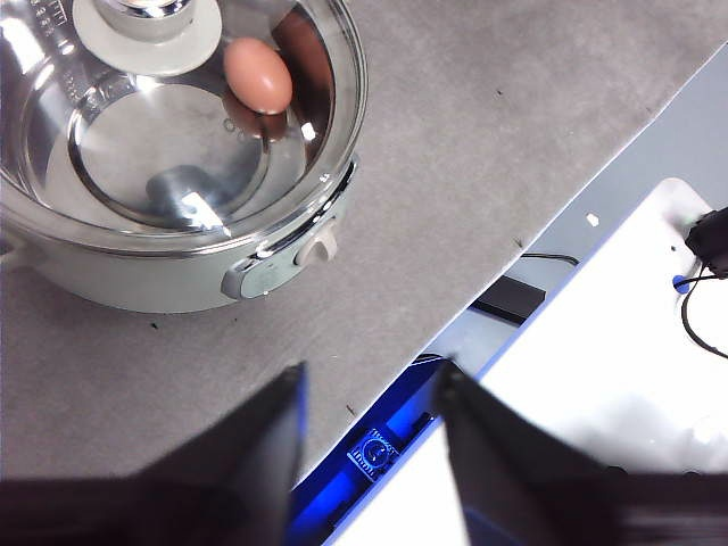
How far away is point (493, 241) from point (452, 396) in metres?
0.382

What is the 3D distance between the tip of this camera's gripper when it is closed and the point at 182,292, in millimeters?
218

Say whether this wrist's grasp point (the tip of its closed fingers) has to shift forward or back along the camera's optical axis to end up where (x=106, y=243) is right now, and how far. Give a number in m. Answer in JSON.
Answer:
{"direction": "forward", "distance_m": 0.127}

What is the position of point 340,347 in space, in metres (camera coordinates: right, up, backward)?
(-0.025, -0.059, -0.411)

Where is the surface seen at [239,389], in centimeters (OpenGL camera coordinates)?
(-9.8, -8.6, -38.2)

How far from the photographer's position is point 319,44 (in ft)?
1.117

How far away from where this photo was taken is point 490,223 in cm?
48.1

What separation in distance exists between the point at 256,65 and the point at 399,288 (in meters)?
0.204

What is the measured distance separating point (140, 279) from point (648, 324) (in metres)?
0.431

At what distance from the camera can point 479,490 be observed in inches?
3.79

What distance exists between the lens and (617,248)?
19.59 inches

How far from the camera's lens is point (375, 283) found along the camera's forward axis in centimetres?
43.5

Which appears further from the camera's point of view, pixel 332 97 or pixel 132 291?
pixel 332 97

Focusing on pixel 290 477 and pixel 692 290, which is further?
pixel 692 290

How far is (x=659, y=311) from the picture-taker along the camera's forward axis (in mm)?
487

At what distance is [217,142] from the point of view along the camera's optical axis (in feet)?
1.301

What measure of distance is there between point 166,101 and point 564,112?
1.278 feet

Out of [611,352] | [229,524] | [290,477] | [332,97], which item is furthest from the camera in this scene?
[611,352]

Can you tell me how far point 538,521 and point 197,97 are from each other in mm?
392

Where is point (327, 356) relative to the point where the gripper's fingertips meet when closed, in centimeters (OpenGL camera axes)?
(-3.6, -3.8, -27.3)

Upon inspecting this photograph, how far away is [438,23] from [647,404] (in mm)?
420

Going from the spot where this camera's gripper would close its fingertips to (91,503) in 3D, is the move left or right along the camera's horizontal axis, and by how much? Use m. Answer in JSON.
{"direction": "left", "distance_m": 0.029}

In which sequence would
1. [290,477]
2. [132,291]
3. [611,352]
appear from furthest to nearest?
[611,352]
[132,291]
[290,477]

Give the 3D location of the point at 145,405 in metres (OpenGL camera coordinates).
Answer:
(-0.159, -0.092, -0.363)

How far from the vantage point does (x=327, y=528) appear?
1.205ft

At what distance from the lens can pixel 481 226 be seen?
0.477 metres

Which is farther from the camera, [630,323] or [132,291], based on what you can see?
[630,323]
